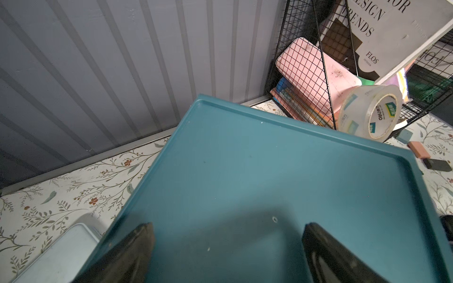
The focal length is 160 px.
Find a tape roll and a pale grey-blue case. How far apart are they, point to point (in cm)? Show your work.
Tape roll: pixel (370, 111), depth ≈ 28.1 cm
Pale grey-blue case: pixel (61, 252), depth ≈ 25.3 cm
Difference in the image plane ≈ 56.4 cm
Depth difference = 28.1 - 25.3 = 2.8 cm
Total distance = √(difference in the image plane² + depth difference²) = √(56.4² + 2.8²) = 56.5 cm
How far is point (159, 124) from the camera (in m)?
0.44
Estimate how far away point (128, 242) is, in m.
0.08
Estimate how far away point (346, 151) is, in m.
0.14
